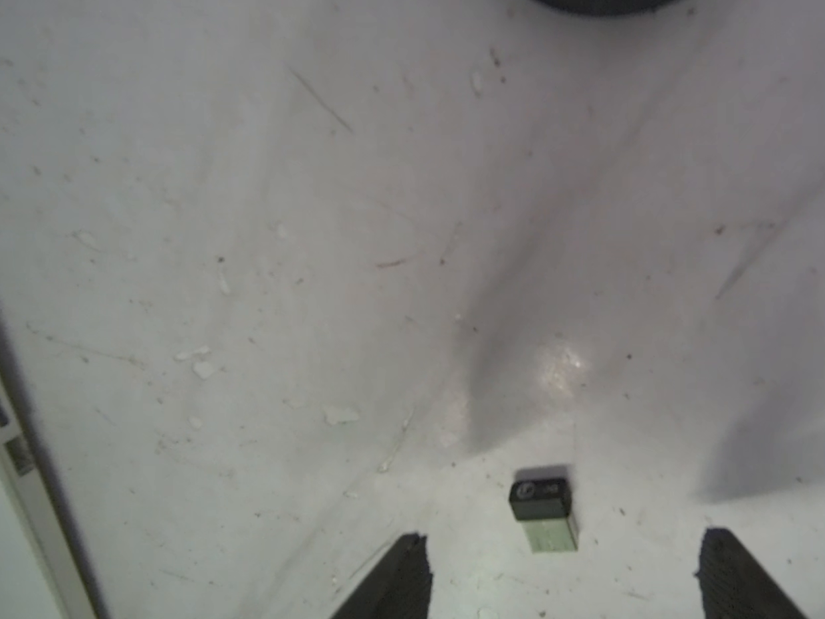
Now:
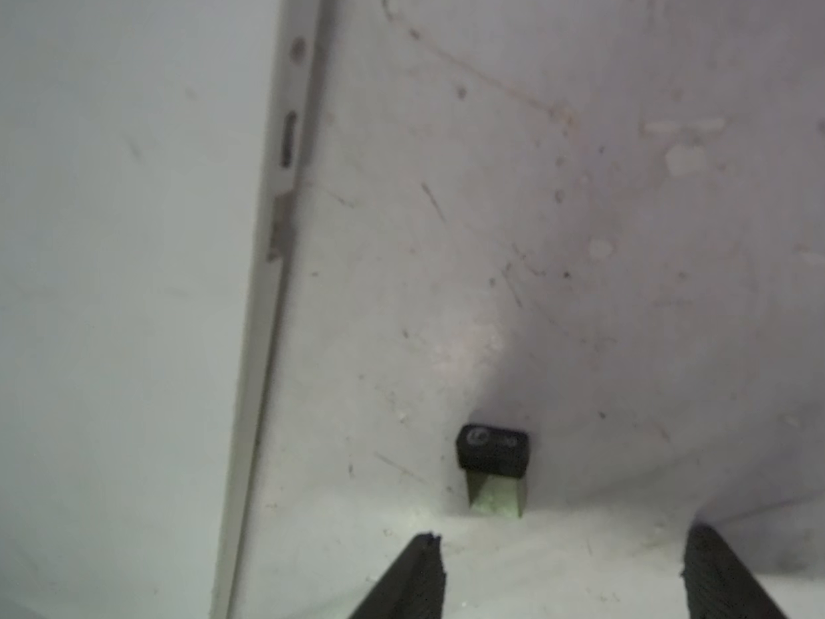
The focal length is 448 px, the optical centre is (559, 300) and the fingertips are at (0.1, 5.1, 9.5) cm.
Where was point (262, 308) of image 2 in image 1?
[34, 503]
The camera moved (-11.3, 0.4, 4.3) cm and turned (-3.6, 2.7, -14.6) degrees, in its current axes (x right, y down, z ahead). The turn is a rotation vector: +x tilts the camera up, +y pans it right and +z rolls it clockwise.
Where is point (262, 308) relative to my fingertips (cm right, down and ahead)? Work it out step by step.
Match in image 1: (34, 503)
Lens distortion: small
With the camera's turn undone = (34, 503) rotated by (3.6, -2.7, 14.6) degrees = (-42, 336)
Disparity in x = -42 − 262 = -304 px
Pixels from centre = -42 − 559 = -601 px
Depth = (focal length × move right − pixels from centre × move ahead) / disparity = (448 × (-11.3) − (-601) × 4.3) / (-304) = (-5062.4 − (-2584.3)) / (-304) = -2478.1 / (-304) = 8.2 cm
Right of the camera = (x − centre x) × depth / focal length = (262 − 559) × 8.2 / 448 = -5.4 cm
Down from the camera = (y − centre y) × depth / focal length = (308 − 300) × 8.2 / 448 = 0.1 cm
Offset = (right, down, depth) − fingertips = (-5.4, 0.1, 8.2) − (0.1, 5.1, 9.5) = (-5.5, -5.0, -1.3) cm
Between the fingers? no
